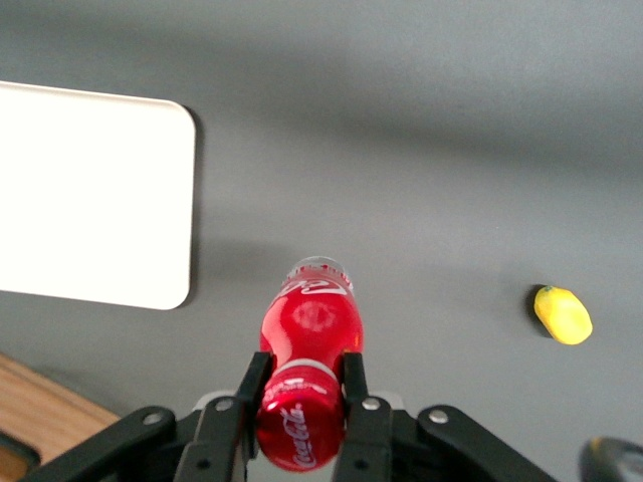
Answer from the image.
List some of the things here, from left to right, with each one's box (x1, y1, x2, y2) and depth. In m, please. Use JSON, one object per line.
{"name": "white rectangular tray", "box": [0, 81, 195, 309], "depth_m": 0.485}
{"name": "yellow lemon", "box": [534, 286, 593, 344], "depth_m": 0.468}

